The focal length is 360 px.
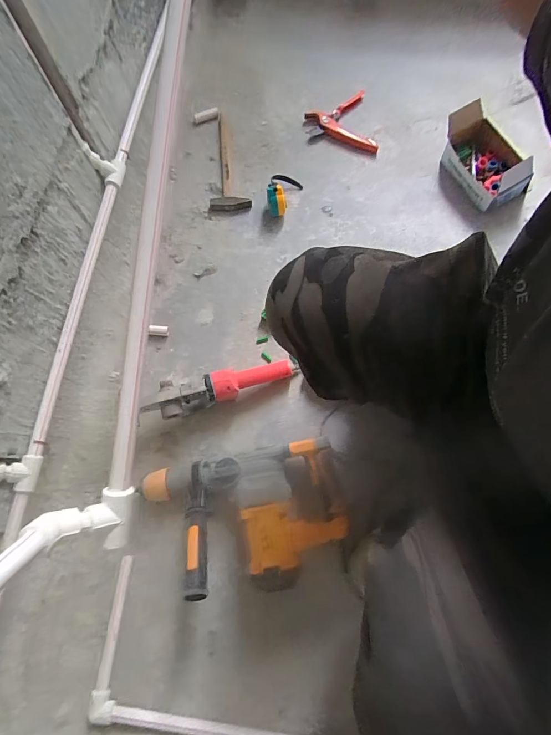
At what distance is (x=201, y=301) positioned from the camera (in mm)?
823

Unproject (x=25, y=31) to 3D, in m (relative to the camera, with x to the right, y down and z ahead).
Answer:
(-0.344, -0.462, 0.498)

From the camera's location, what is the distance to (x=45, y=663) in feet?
2.029

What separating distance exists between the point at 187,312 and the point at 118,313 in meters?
0.148

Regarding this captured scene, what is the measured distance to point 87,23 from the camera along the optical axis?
0.604 m

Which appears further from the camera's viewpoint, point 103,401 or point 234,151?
point 234,151

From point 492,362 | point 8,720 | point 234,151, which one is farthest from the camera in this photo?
point 234,151

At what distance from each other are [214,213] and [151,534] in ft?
2.371

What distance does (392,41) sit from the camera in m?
1.004

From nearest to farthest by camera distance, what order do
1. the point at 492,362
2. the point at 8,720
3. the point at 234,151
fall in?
the point at 492,362
the point at 8,720
the point at 234,151

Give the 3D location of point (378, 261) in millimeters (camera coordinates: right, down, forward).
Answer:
(93, -96, 326)

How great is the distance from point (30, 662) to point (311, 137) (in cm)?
126.6

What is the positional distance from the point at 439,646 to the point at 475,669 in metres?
0.023

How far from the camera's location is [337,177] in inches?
35.99

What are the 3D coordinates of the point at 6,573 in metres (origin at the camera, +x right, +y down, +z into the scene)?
(-0.184, 0.141, 0.248)

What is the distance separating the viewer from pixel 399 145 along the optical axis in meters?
0.946

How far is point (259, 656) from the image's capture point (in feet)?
2.079

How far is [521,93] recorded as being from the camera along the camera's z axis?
0.970 meters

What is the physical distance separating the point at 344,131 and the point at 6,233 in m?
0.834

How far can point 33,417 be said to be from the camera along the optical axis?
0.595 m

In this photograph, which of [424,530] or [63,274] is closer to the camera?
[424,530]

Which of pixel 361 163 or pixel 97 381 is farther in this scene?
pixel 361 163

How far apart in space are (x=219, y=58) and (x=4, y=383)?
3.457 feet
